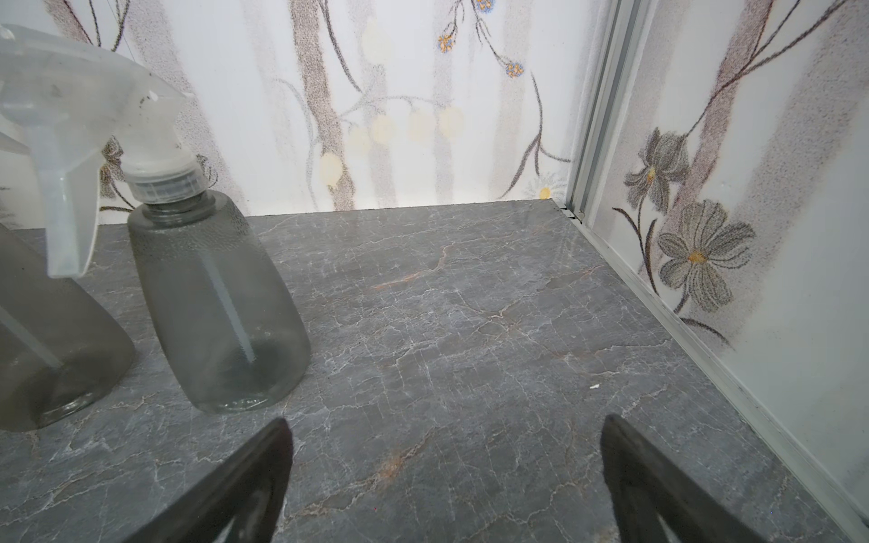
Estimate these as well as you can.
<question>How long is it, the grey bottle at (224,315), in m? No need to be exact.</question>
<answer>That's around 0.14 m.</answer>
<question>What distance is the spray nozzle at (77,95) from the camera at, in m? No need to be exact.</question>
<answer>About 0.11 m from the camera.</answer>
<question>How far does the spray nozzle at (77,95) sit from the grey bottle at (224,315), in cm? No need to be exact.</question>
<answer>About 11 cm, straight-line.</answer>
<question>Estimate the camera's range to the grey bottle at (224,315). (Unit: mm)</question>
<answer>It's about 181 mm away.</answer>
